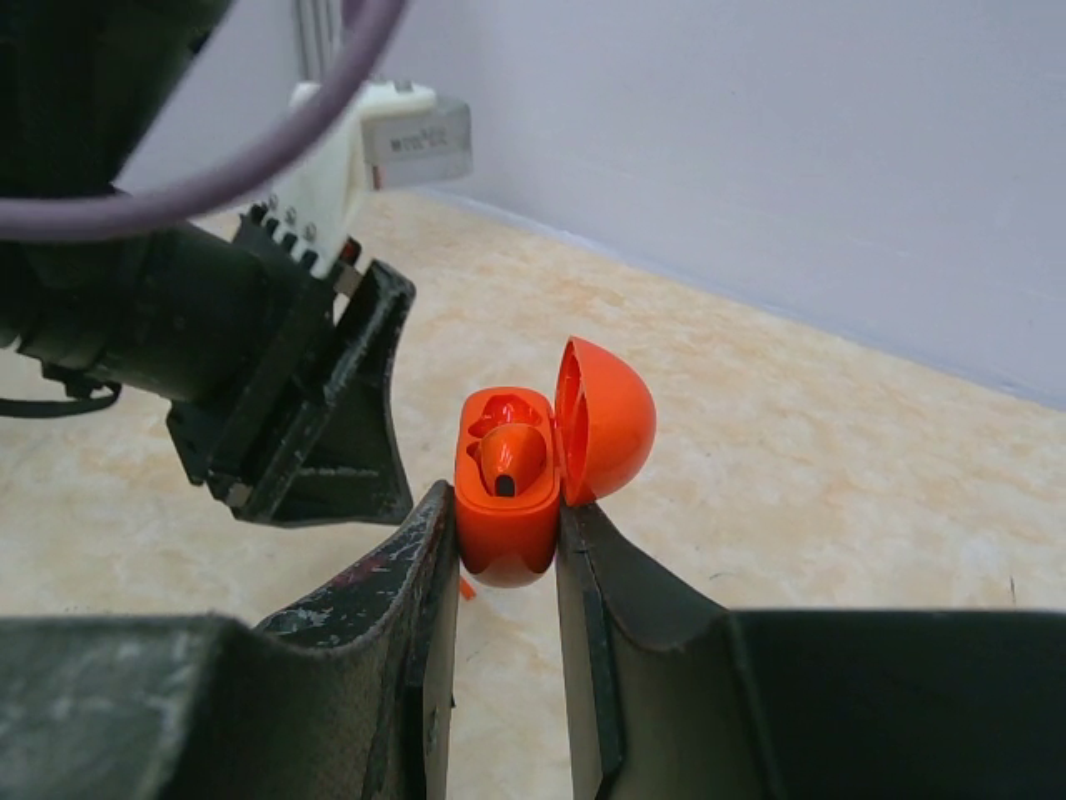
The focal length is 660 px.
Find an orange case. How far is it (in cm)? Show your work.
Location: (527, 457)
Edge pixels: (458, 536), (621, 362)
Apparent span = sqrt((621 - 458)**2 + (536 - 362)**2) = 238 px
Real span ~ 4.7 cm
Distance from the camera = focal length * real span / apparent span = 660 * 4.7 / 238 = 13.0 cm
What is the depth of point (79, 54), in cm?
13.2
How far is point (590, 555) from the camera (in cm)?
9.8
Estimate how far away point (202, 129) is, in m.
0.770
